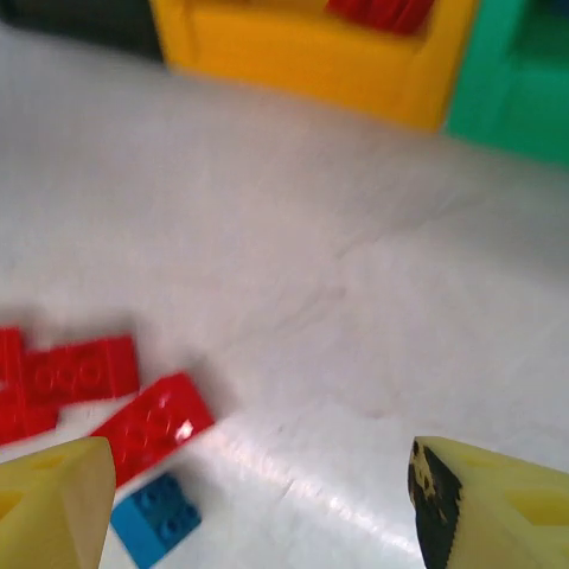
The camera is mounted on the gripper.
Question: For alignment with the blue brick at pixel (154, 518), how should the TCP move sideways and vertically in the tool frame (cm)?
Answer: Left 4.7 cm, then down 11.7 cm.

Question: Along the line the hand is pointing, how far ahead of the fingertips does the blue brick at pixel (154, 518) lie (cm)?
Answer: 7.5 cm.

